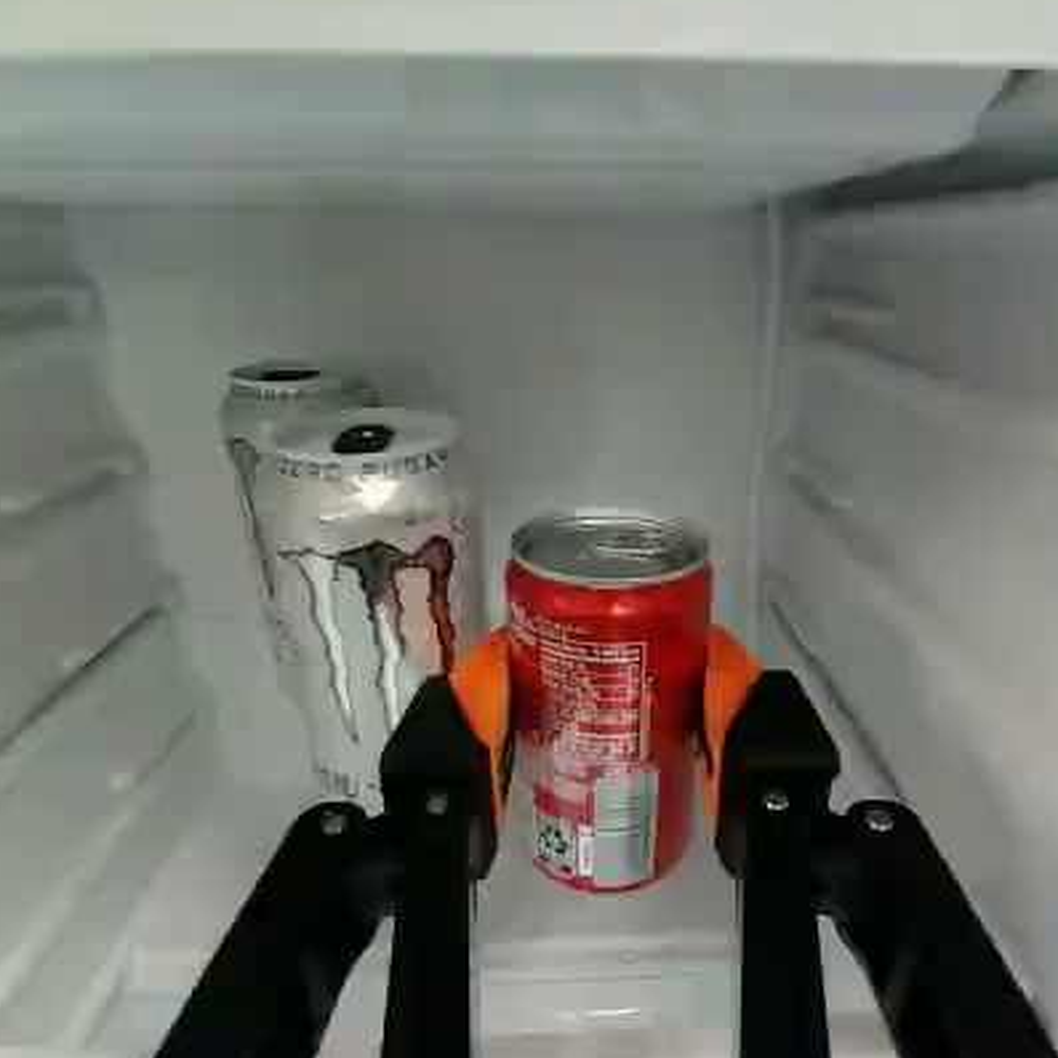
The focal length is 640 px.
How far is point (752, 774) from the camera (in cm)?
13.3
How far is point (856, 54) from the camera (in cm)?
9.3
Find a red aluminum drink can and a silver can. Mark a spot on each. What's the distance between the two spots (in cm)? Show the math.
Red aluminum drink can: at (608, 590), depth ≈ 16.0 cm
Silver can: at (366, 502), depth ≈ 17.1 cm
Difference in the image plane ≈ 6.9 cm
Depth difference = 17.1 - 16.0 = 1.1 cm
Total distance = √(difference in the image plane² + depth difference²) = √(6.9² + 1.1²) = 7.0 cm
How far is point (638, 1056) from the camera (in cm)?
17.1
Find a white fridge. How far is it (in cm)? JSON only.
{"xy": [968, 270], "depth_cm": 21.3}
